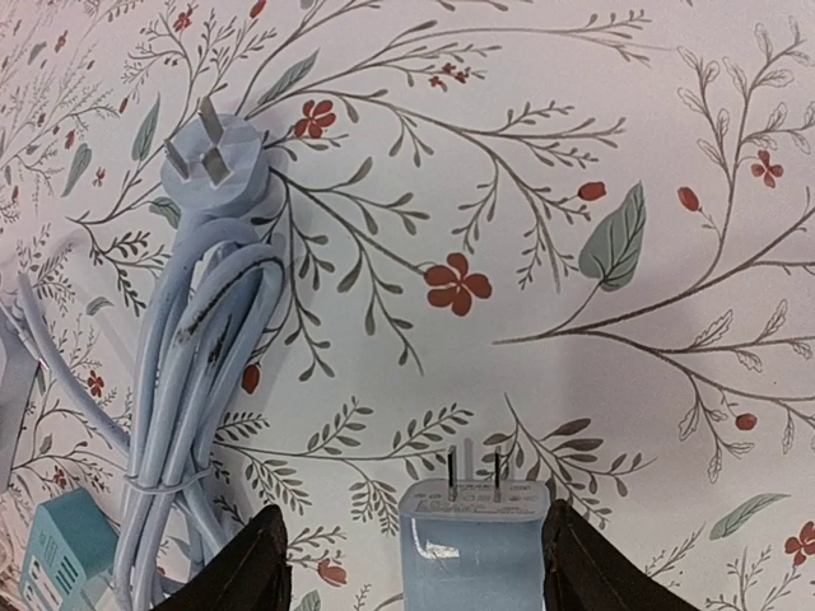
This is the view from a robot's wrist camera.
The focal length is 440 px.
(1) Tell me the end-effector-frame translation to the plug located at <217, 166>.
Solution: Left: 2.4 inches; up: 2.9 inches; forward: 2.7 inches
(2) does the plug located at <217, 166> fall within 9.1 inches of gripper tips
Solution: Yes
